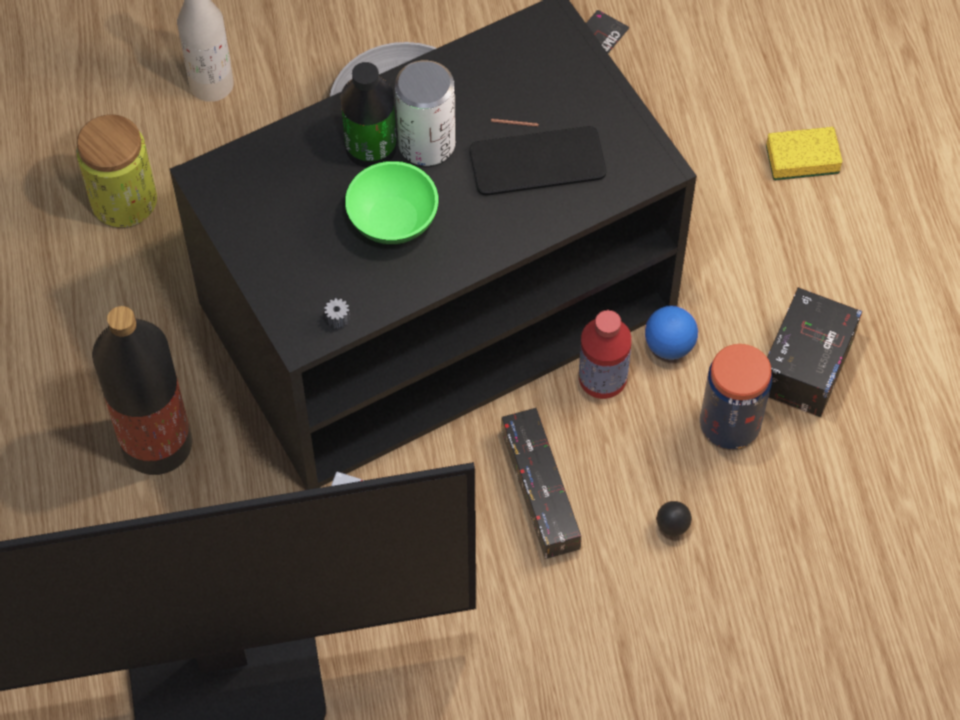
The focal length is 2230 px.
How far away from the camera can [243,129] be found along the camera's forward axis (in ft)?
9.789

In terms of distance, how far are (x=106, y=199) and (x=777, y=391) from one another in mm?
883

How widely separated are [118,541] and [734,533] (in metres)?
0.815

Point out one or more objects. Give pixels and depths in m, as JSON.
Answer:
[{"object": "jar", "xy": [735, 396], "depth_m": 2.633}, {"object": "ball", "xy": [674, 518], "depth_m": 2.663}]

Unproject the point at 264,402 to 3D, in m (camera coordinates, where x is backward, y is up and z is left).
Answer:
(-2.725, -0.052, 0.263)

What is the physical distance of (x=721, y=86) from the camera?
3.016m

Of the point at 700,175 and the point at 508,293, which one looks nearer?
the point at 508,293

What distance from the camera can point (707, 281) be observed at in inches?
112.92

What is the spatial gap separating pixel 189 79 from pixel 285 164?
45.5 cm

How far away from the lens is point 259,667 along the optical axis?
2.606 metres

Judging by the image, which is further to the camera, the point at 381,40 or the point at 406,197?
the point at 381,40

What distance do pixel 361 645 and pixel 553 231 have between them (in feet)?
1.769

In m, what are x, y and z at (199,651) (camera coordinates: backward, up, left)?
(-2.519, -0.329, 0.317)

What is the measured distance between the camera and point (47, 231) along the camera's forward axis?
2907 millimetres

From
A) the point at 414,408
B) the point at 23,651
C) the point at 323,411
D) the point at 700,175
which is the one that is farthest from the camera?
the point at 700,175

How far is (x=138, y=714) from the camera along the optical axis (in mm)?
2578

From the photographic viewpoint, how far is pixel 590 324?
271.4cm

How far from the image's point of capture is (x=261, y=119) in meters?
2.991
